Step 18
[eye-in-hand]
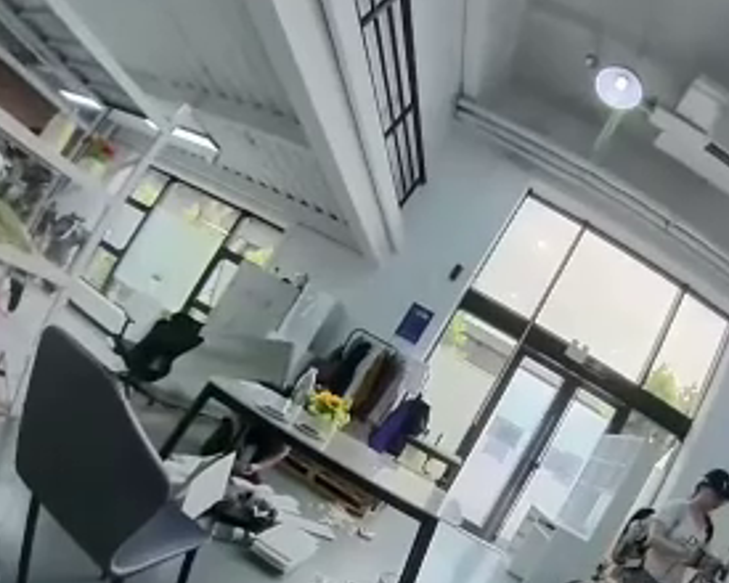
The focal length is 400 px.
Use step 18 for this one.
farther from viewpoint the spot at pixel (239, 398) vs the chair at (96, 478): spot at pixel (239, 398)
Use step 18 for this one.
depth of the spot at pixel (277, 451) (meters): 2.75
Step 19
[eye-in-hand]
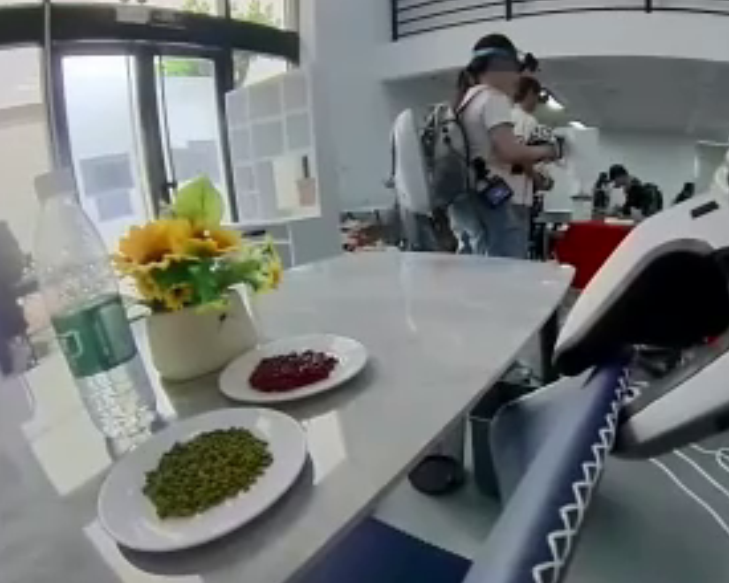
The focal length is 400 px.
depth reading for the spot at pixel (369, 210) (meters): 4.82
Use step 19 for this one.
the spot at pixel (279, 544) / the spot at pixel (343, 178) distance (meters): 5.01
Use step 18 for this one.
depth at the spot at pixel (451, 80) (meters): 4.96
